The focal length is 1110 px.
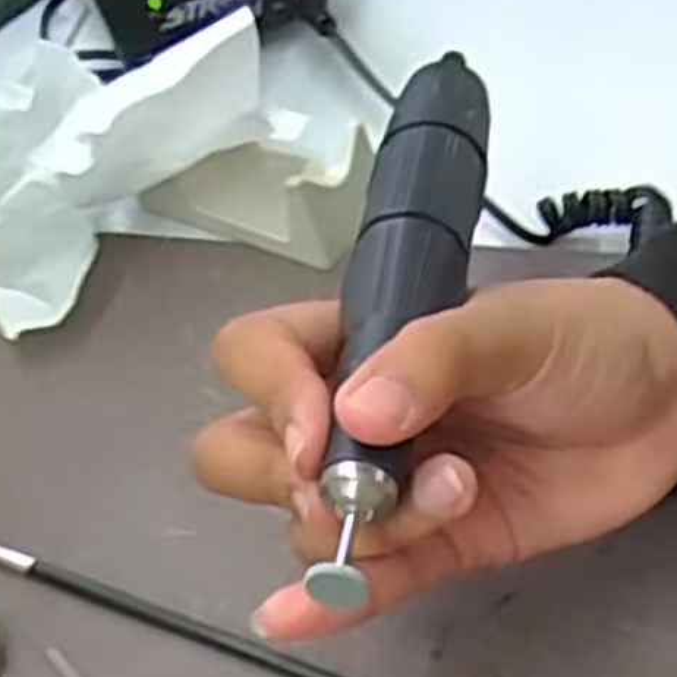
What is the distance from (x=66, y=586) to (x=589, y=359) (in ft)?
0.526

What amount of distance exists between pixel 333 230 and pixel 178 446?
9.9 cm

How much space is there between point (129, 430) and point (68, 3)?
0.908ft

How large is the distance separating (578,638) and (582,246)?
0.501ft

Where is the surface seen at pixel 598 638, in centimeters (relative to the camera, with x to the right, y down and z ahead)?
(6.8, 7.9, 28.6)

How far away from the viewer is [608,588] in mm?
295

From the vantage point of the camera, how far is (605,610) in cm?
29.1

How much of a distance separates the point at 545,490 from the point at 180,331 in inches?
6.40

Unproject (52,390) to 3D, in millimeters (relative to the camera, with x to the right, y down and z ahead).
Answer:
(-94, 18, 367)

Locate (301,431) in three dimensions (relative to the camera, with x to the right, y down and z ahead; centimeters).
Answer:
(-0.7, 1.9, 22.2)

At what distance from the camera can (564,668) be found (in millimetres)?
281

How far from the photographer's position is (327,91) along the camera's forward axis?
49.2cm

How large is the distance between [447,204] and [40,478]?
15.7 centimetres

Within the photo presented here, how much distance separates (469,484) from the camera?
216 millimetres

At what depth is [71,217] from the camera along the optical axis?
14.47 inches

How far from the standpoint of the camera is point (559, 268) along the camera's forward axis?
392 mm

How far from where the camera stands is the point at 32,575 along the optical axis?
12.44 inches

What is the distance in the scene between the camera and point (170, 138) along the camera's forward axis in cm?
38.6
